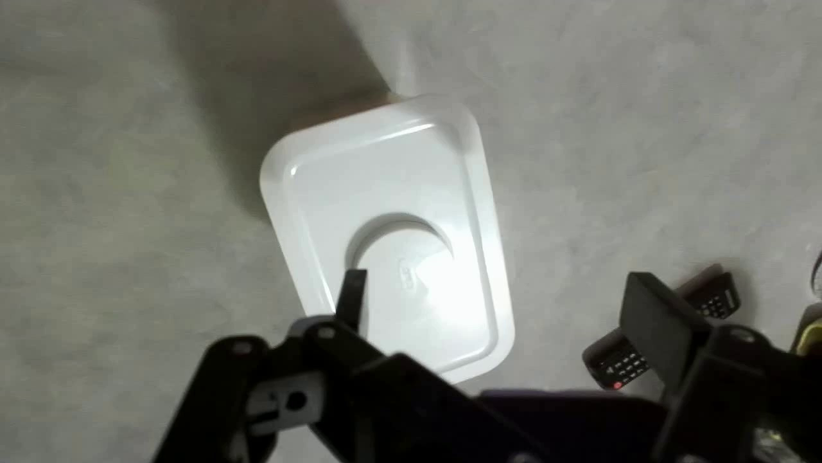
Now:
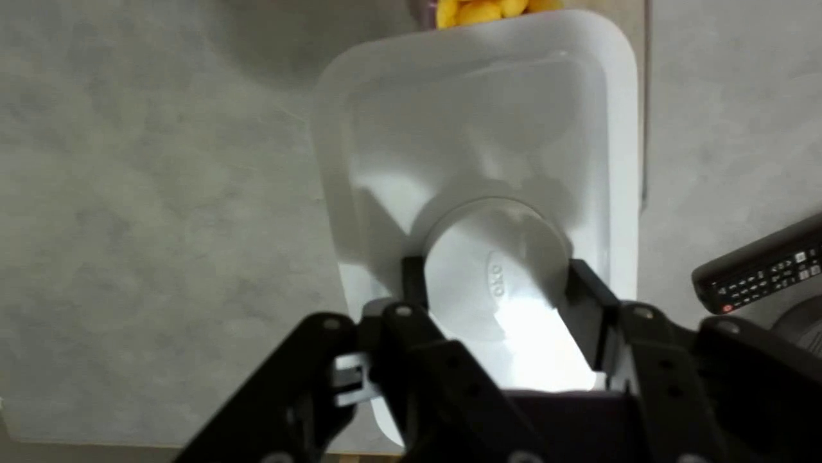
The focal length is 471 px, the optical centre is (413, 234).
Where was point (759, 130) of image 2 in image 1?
[614, 222]
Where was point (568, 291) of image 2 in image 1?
moved
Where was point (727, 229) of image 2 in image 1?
[606, 310]
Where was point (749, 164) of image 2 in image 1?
[613, 252]
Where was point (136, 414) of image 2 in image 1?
out of view
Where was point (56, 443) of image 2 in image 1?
out of view
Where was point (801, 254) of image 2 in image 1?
hidden
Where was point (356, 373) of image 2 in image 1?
on the gripper
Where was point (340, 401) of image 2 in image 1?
on the gripper
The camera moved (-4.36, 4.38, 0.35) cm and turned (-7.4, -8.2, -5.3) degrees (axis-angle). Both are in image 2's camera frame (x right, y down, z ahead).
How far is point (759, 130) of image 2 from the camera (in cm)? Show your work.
Same point in image 1: (614, 222)
Lens distortion: small
Without the rotation = (614, 222) rotated by (7.4, 8.2, 5.3) degrees = (705, 181)
Disparity in x = 705 - 759 = -54 px
Pixels from centre = 705 - 413 = 292 px
Depth = (focal length × move right - pixels from centre × move ahead) / disparity = (471 × (-4.36) - 292 × 0.35) / (-54) = (-2053.56 - 102.2) / (-54) = -2155.76 / (-54) = 39.9 cm
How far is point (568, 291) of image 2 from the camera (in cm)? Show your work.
Same point in image 1: it moved, so can't triangulate
Depth by eye ≈ 16.1 cm
